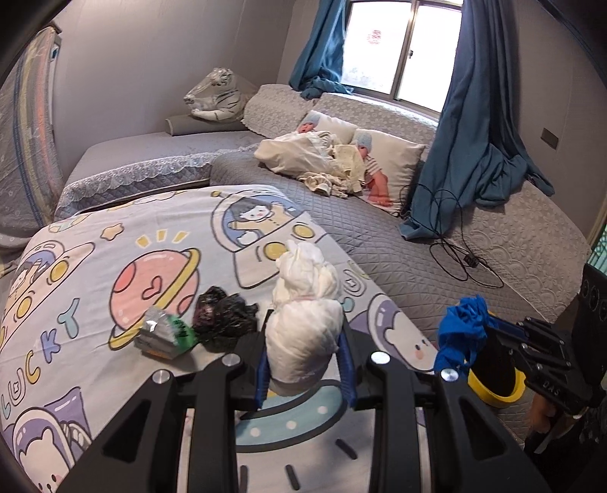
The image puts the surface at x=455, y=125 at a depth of 81.8 centimetres.
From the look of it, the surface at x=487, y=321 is 15.5 centimetres from the camera.
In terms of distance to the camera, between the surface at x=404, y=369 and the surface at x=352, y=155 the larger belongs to the surface at x=352, y=155.
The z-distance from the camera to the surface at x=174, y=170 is 107.4 centimetres.
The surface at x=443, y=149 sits 85.8 centimetres from the camera.
